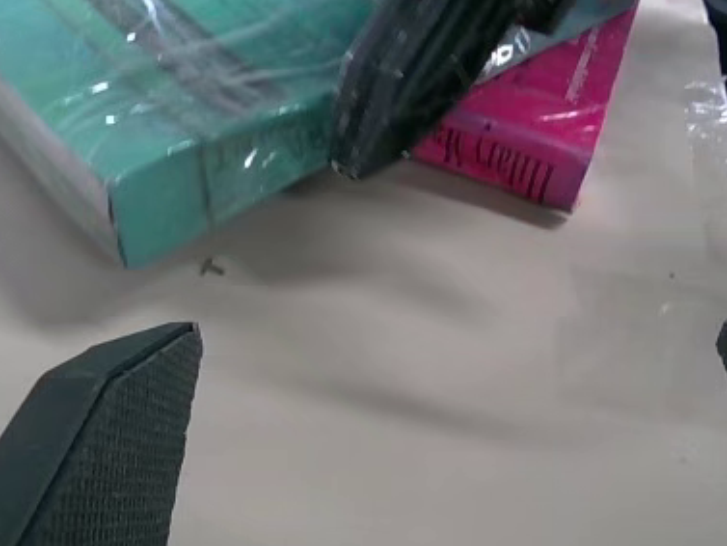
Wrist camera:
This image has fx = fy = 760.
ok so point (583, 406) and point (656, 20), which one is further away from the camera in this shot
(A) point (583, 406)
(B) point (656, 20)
B
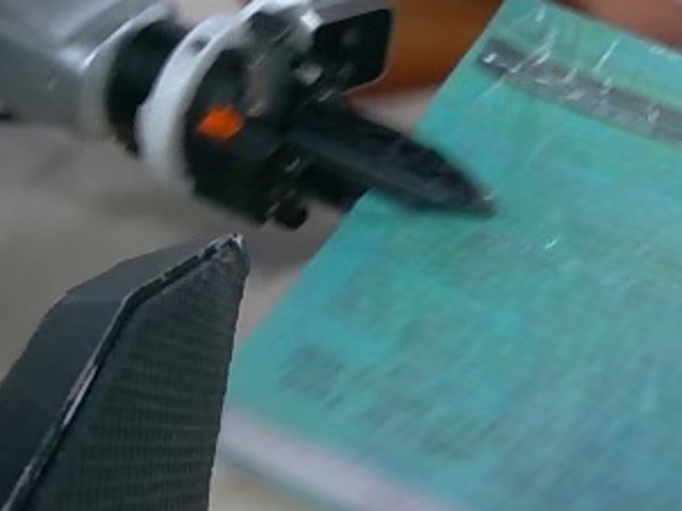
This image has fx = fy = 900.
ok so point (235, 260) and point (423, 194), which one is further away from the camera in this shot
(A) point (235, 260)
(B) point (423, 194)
B
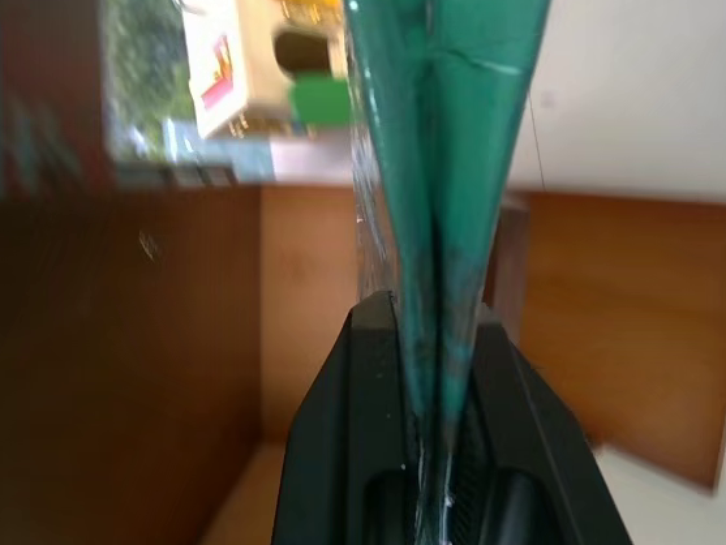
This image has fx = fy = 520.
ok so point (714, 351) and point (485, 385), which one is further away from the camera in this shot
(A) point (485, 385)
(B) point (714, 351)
B
